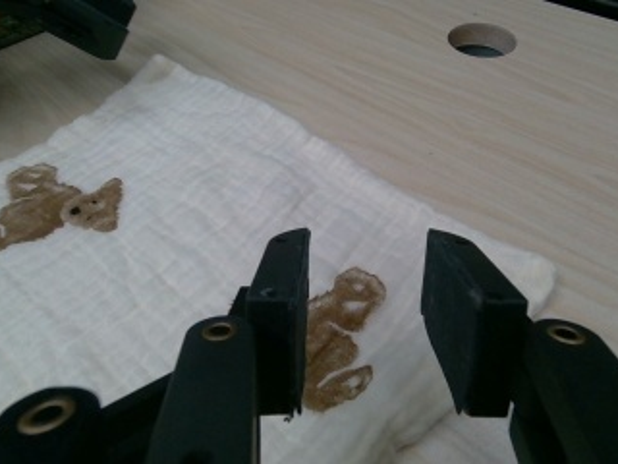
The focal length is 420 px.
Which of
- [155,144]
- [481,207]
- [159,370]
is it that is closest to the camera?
[159,370]

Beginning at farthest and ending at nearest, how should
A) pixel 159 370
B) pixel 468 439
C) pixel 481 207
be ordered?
pixel 481 207
pixel 159 370
pixel 468 439

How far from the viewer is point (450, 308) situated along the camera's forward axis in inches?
3.23

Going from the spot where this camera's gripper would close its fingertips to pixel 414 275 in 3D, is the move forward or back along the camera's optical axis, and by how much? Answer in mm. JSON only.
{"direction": "forward", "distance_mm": 79}

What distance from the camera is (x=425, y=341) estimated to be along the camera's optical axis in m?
0.172

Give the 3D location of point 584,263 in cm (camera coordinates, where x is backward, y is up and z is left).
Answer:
(-18.6, -1.5, -12.6)

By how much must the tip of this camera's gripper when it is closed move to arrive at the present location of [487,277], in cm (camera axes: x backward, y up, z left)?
(3.5, -0.2, -2.0)

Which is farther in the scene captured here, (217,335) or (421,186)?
(421,186)

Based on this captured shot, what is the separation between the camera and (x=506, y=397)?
2.87 inches

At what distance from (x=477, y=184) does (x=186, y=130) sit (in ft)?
0.584

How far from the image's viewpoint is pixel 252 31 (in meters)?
0.334

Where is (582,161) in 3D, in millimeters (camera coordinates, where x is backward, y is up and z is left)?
(-224, 39, -150)

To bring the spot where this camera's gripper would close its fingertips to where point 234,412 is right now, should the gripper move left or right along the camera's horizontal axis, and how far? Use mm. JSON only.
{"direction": "left", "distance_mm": 23}

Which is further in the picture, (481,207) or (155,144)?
(155,144)

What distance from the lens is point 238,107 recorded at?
27.6 cm

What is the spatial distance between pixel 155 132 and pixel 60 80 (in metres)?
0.109

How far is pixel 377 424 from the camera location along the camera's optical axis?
155mm

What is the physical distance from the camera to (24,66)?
13.03 inches

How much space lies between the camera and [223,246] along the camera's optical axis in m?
0.210

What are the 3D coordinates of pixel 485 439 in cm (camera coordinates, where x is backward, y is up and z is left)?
(-14.8, -7.5, -6.4)

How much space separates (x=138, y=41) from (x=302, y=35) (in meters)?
0.133

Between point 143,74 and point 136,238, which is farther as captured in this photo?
point 143,74

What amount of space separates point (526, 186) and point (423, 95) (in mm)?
92

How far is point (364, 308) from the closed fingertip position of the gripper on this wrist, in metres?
0.077

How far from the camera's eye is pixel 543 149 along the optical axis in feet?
0.760

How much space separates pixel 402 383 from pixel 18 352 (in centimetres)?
16.4

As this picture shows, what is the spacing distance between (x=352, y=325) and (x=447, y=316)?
0.321 ft
